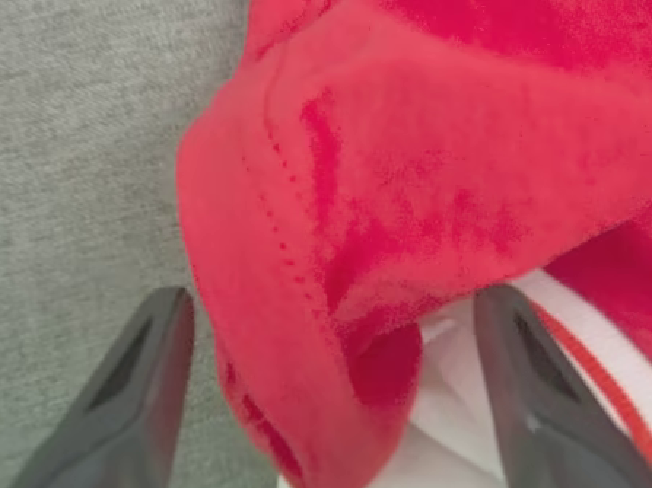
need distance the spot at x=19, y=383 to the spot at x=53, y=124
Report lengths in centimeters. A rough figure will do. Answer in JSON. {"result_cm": 5}
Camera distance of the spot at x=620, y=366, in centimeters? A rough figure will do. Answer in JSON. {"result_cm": 11}
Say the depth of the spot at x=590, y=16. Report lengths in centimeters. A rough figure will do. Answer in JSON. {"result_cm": 11}
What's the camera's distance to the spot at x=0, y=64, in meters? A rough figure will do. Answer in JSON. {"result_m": 0.15}
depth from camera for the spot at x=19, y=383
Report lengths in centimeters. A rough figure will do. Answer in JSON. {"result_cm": 14}
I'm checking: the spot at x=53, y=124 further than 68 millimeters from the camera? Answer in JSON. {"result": true}
